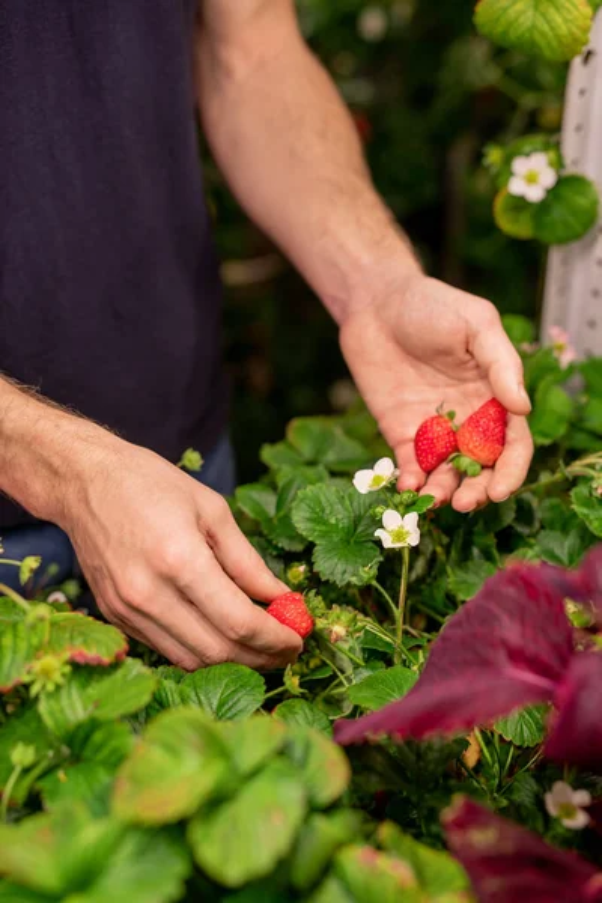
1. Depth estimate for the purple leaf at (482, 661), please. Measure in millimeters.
688 millimetres.
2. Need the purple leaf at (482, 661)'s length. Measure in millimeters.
124 millimetres.
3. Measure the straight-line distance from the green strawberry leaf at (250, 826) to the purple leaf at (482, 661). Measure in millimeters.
138 millimetres.
